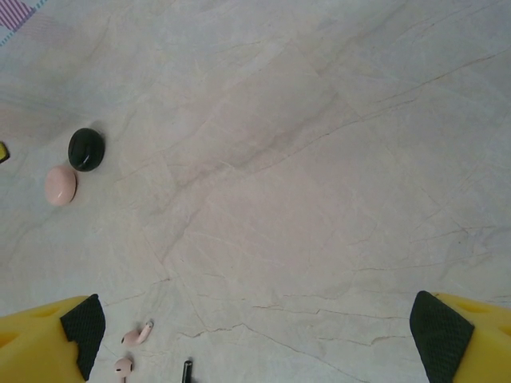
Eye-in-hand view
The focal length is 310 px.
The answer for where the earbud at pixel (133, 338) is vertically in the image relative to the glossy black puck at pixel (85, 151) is down.
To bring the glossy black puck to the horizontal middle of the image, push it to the right.
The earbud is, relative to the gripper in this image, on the left.
